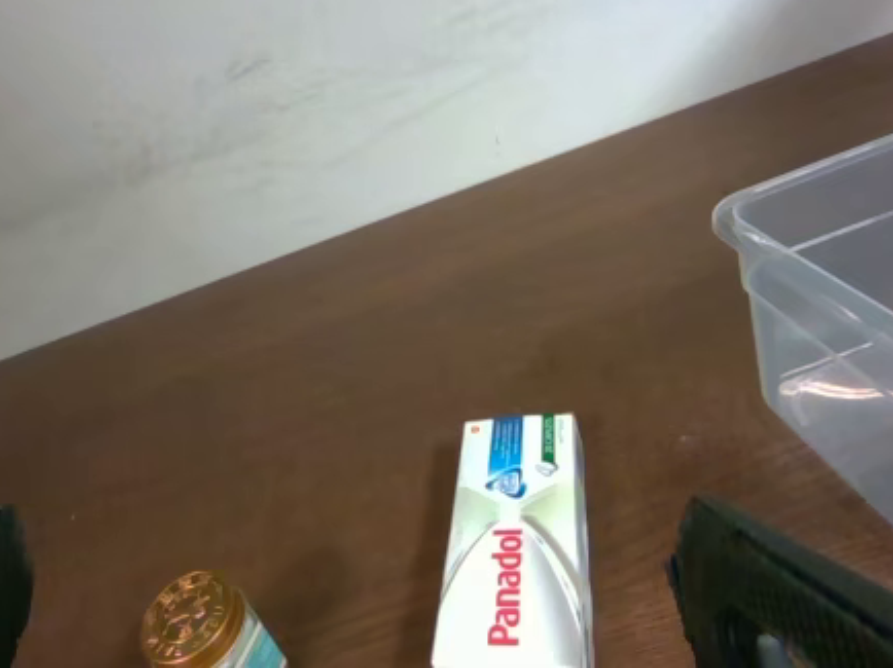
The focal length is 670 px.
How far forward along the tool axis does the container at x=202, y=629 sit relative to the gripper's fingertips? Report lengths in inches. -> around 3.3 in
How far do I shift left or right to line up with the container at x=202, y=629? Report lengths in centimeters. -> left by 5.2 cm
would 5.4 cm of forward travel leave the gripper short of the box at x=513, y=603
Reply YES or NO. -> YES
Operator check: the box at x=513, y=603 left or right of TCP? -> right
